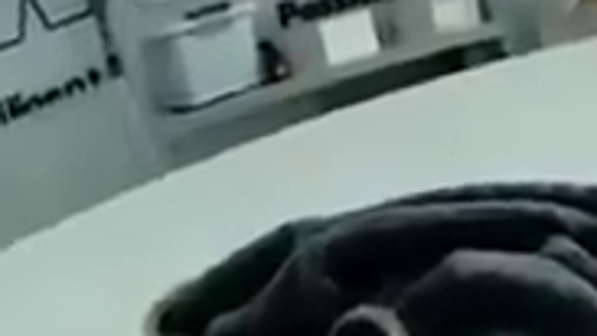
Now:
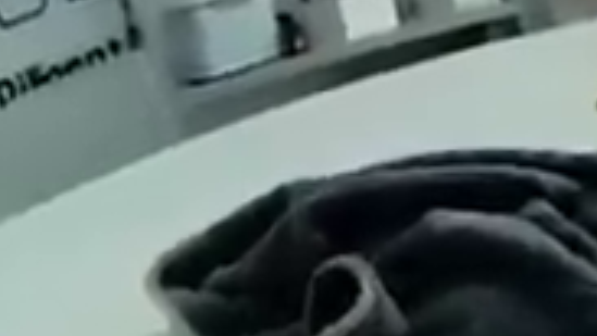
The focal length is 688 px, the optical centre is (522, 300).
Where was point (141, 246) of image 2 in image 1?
[135, 286]
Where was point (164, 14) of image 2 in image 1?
[144, 42]
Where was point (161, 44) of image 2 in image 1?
[141, 72]
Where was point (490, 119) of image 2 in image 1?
[488, 146]
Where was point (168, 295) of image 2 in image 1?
out of view
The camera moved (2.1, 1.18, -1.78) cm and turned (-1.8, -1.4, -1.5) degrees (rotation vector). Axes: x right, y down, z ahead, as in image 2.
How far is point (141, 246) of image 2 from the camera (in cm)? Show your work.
Same point in image 1: (135, 286)
Lens distortion: too large to triangulate
Depth ≈ 57.5 cm
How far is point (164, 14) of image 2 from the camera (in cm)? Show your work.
Same point in image 1: (144, 42)
Lens distortion: too large to triangulate
Depth ≈ 199.9 cm
